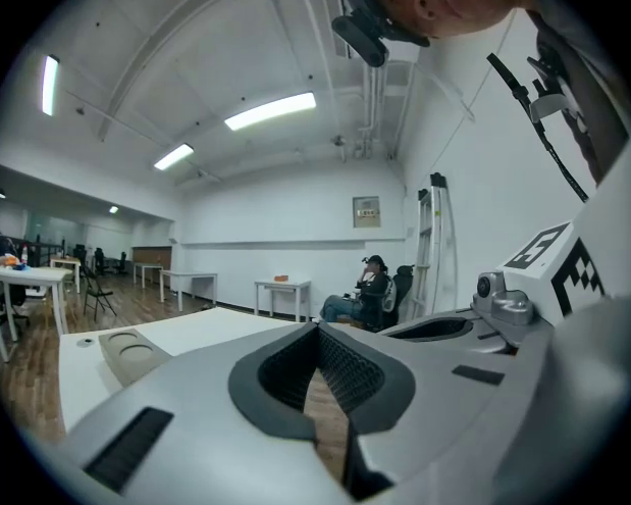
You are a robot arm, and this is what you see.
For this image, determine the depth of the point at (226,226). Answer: 3187mm
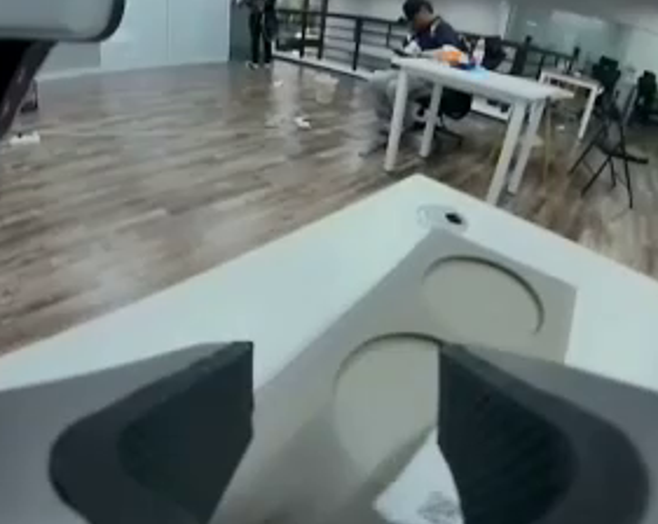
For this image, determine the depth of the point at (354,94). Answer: 3964mm
